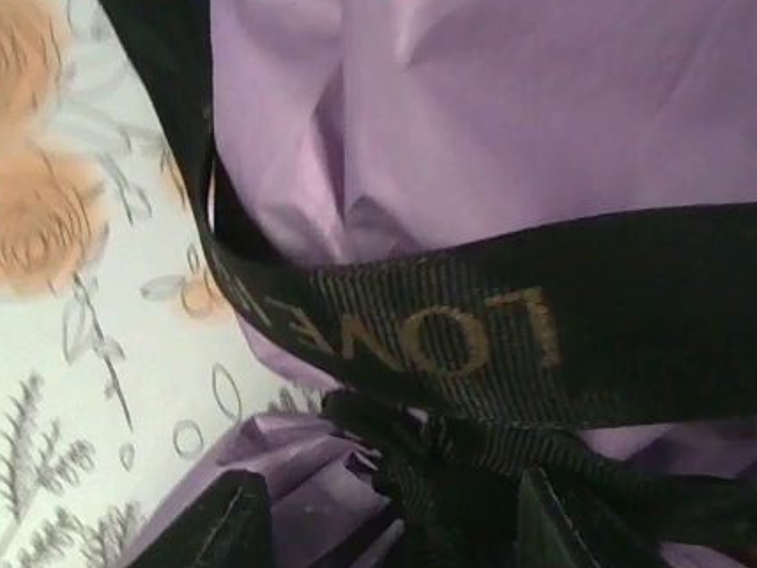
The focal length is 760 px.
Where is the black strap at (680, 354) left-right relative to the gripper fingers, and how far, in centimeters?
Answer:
right: 3.2 cm
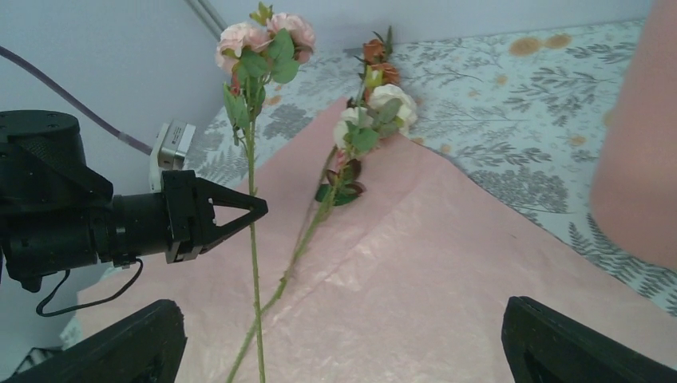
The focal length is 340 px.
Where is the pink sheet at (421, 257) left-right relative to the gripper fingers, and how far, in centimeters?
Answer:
right: 8.3 cm
